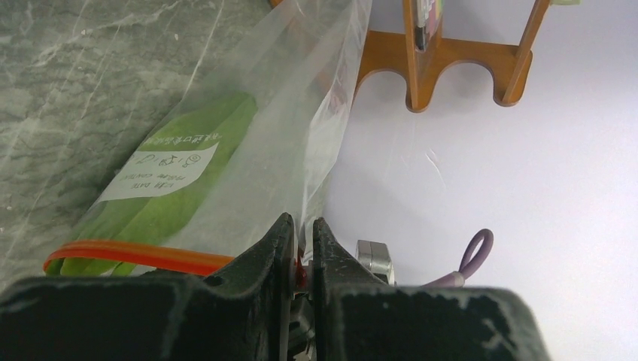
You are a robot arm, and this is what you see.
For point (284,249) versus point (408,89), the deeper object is point (408,89).
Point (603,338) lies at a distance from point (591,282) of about 10.5 centimetres.
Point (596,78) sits 53.7 centimetres from the camera.
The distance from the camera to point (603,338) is 57.8 centimetres.
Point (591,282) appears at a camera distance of 57.3 centimetres.
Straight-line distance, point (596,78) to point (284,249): 67.4 centimetres.
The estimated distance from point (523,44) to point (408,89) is 17.2 centimetres.
